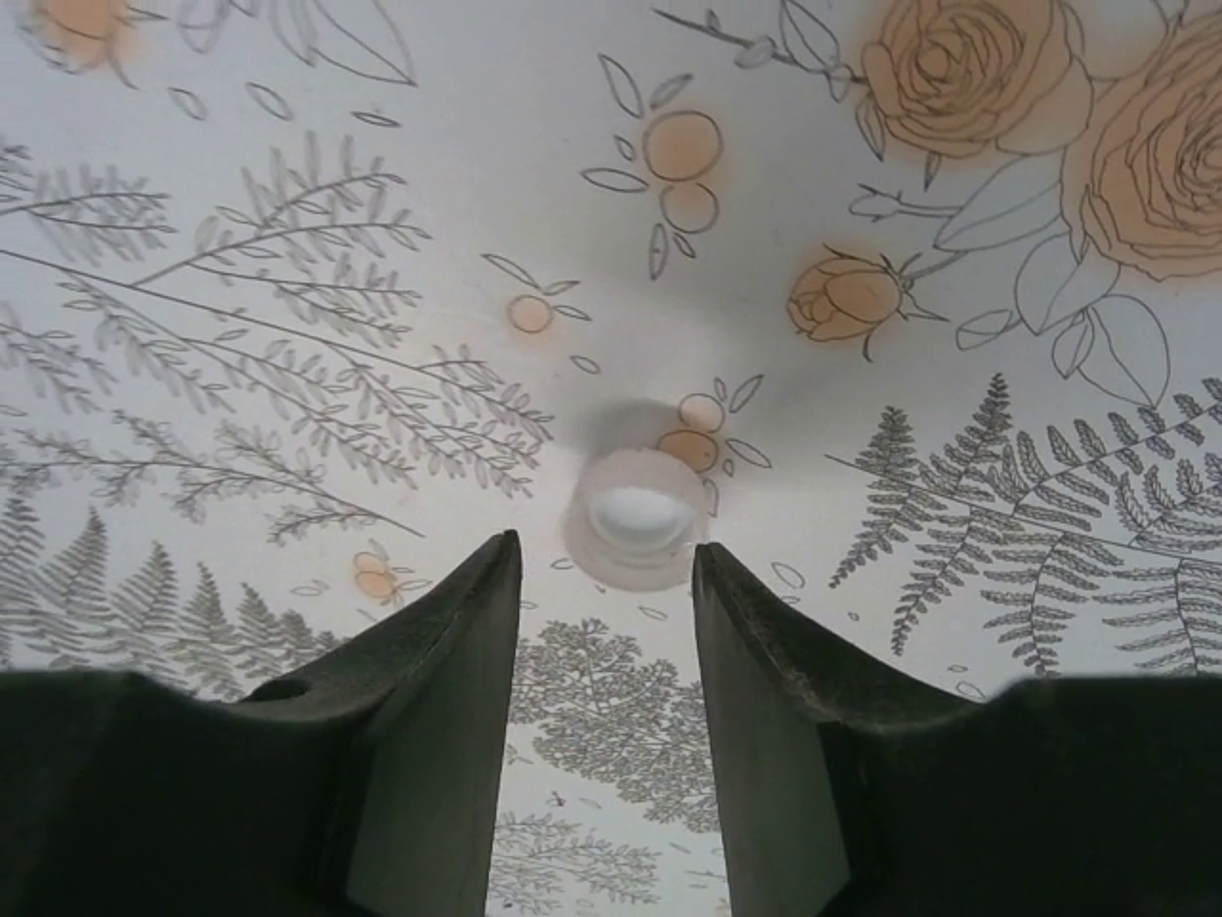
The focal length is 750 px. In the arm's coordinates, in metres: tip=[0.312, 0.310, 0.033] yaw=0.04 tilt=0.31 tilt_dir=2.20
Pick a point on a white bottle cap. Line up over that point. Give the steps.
White bottle cap: at (634, 512)
Where the gripper would land: (621, 497)
Error right in the picture ≈ 0.003 m
Error up in the picture ≈ -0.006 m
Picture right, in the arm's axes = (cos(yaw), sin(yaw)) = (cos(0.04), sin(0.04)) = (0.999, 0.040)
Picture up, in the arm's axes = (-sin(yaw), cos(yaw)) = (-0.040, 0.999)
Move = error right · picture right + error up · picture up = 0.003 · (0.999, 0.040) + (-0.006) · (-0.040, 0.999) = (0.003, -0.006) m
Goal = tip + move = (0.312, 0.310) + (0.003, -0.006) = (0.315, 0.304) m
Distance to move = √(0.003² + (-0.006)²) = 0.007 m
Lined up already (within 0.02 m)? 0.007 < 0.02, so yes
